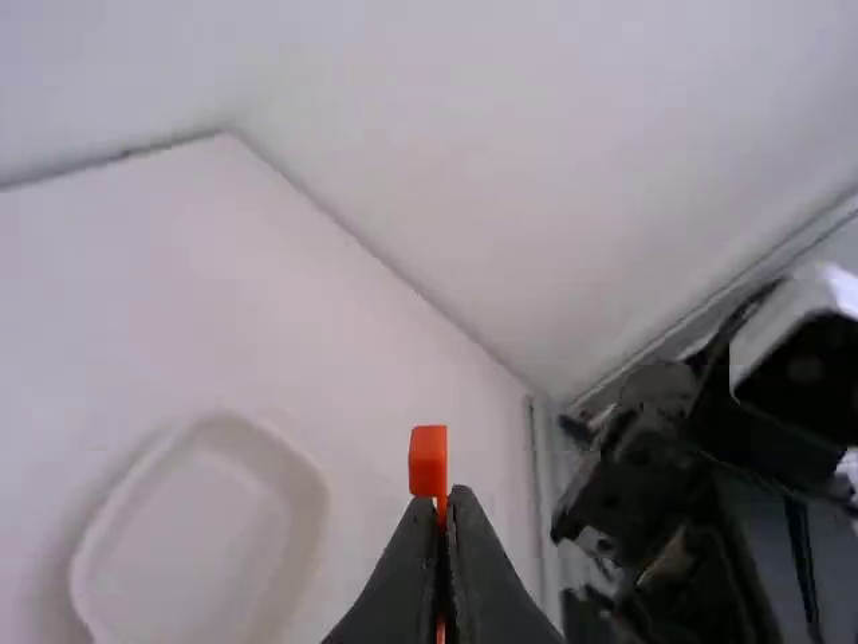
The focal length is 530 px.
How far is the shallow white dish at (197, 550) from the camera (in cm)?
37.1
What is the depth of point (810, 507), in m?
0.156
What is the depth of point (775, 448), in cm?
17.1
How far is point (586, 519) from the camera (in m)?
0.189
